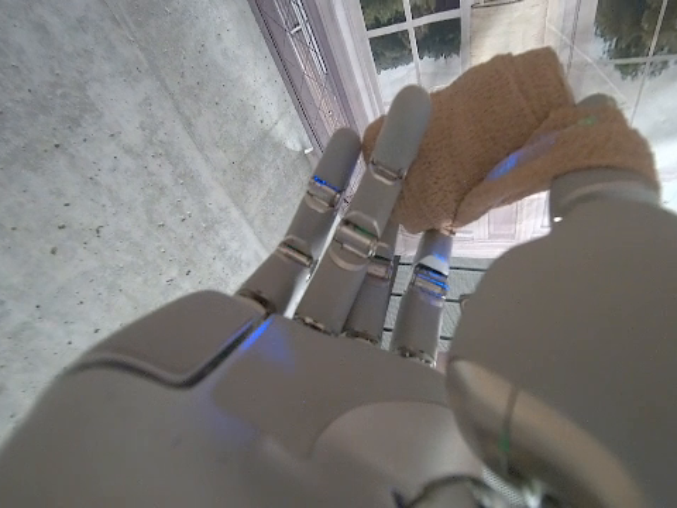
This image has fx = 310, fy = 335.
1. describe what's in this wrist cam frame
A grey robotic hand with jointed fingers is holding a piece of tan cloth, with a speckled grey surface on the left and white-framed window panes behind.
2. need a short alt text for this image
Grey robot hand gripping a tan textured cloth.
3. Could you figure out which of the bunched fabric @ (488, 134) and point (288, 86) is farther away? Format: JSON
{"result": "point (288, 86)"}
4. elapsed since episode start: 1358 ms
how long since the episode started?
It's been 1358 ms since the episode started.
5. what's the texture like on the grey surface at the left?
It's mottled and concrete-like, with small dark specks and pits.
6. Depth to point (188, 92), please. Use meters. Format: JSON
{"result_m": 0.617}
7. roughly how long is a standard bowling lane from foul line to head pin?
60 feet, about 18.3 m
